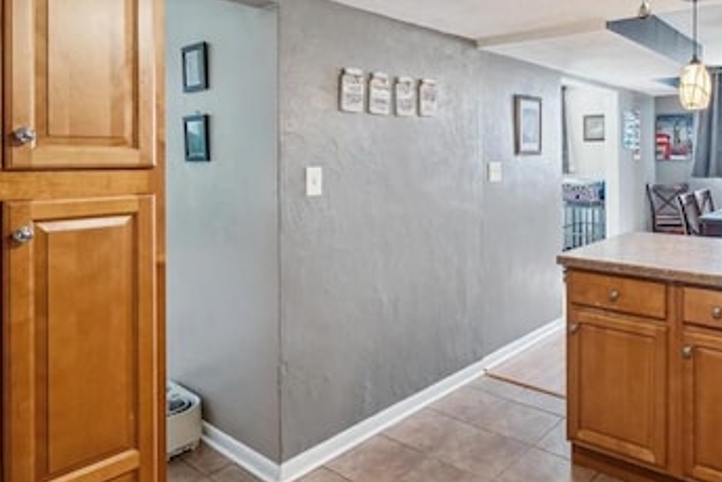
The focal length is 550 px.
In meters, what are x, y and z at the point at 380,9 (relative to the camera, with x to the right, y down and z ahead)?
(0.11, -1.10, 2.54)

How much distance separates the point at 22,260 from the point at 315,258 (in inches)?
53.3

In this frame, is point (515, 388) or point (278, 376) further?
point (515, 388)

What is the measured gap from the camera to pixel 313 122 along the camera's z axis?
2.42 meters

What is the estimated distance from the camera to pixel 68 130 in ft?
4.18

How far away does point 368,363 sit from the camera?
2.78 m

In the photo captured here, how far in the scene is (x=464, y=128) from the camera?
311 centimetres

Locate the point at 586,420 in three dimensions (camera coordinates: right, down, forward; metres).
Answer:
(0.95, 0.74, 2.25)

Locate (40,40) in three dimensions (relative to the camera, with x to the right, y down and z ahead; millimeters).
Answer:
(-615, -407, 1208)

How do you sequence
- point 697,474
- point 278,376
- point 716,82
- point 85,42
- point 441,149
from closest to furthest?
point 85,42 < point 697,474 < point 278,376 < point 441,149 < point 716,82

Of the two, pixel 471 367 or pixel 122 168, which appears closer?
pixel 122 168

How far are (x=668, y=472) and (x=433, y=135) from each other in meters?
1.90

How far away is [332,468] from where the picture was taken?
258cm

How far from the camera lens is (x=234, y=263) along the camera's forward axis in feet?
8.66

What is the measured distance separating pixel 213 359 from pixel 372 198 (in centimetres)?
105

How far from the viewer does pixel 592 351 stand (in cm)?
219

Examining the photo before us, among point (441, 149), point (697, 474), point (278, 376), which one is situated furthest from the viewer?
point (441, 149)

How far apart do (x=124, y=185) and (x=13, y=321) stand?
0.33 metres

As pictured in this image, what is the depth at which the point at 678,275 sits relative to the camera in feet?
6.16

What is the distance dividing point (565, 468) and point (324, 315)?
4.04 feet

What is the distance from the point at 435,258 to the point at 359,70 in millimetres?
1105

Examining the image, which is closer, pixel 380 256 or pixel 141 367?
pixel 141 367

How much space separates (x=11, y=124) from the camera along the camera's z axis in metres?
1.20
